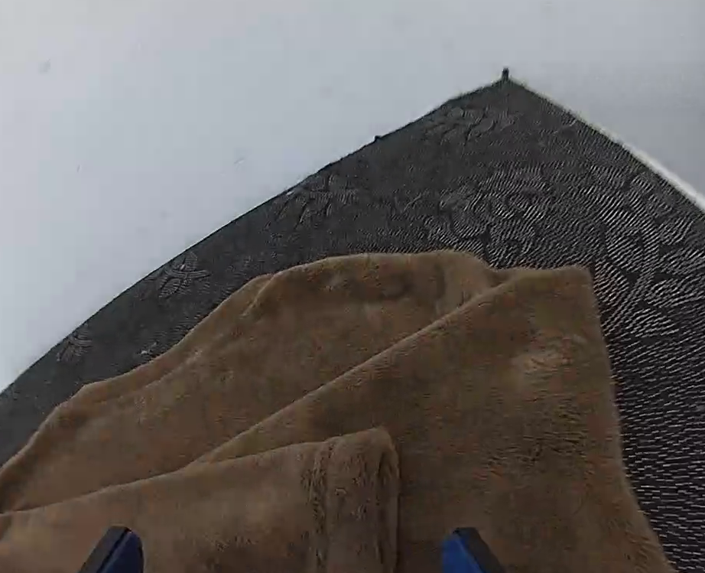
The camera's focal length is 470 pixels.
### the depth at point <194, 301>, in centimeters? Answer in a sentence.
In this image, the depth of point <194, 301> is roughly 39.4 cm.

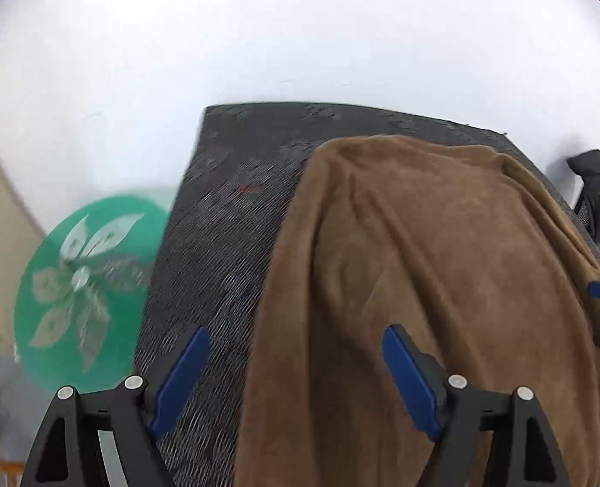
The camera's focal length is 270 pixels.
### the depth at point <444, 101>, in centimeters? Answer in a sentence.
In this image, the depth of point <444, 101> is roughly 51.5 cm.

